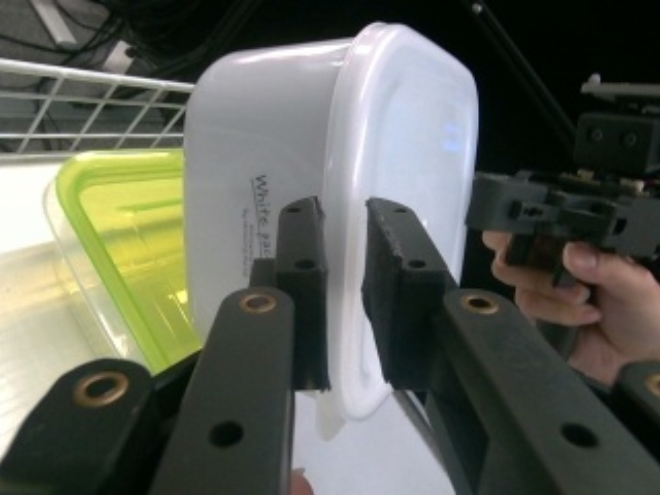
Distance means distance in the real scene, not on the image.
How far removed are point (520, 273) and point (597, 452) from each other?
0.236 m

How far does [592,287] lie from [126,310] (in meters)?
0.244

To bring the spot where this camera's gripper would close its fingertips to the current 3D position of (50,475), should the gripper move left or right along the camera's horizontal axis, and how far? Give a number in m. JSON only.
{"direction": "left", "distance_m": 0.030}

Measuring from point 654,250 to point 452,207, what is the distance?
4.68 inches

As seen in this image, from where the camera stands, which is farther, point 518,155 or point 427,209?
point 518,155

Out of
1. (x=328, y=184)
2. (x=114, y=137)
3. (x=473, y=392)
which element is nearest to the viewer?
(x=473, y=392)

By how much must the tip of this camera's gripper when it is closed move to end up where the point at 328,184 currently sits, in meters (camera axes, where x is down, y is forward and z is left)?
(-0.013, 0.016, 0.001)

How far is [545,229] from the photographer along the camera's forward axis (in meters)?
0.222

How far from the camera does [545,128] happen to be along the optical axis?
1.057 m

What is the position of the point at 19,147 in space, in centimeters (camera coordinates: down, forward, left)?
(-4.6, 20.0, 14.4)

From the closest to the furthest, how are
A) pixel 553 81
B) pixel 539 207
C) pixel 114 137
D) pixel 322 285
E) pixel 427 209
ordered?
pixel 322 285 → pixel 427 209 → pixel 539 207 → pixel 114 137 → pixel 553 81

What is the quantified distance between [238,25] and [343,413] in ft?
4.553

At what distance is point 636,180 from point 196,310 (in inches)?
9.63

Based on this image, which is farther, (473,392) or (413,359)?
(413,359)

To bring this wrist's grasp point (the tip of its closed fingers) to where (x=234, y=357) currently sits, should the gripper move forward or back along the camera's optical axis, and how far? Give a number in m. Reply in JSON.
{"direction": "back", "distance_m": 0.044}

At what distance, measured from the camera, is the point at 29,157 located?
0.671ft

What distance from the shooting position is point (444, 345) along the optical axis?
7.5 cm

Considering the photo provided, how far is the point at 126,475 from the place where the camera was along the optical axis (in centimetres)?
5.1

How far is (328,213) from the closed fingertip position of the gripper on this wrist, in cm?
1.7

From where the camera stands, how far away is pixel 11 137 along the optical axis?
0.626 feet

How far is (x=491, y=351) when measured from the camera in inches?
2.56

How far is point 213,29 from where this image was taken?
133.4 cm

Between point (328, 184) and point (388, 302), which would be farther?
point (328, 184)

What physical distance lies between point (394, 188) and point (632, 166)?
0.162 m

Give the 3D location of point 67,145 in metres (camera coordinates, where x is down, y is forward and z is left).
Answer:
(-0.052, 0.220, 0.133)

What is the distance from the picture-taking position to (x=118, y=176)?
0.574ft

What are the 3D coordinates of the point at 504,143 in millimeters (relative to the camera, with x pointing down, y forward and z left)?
(-254, 1107, -425)
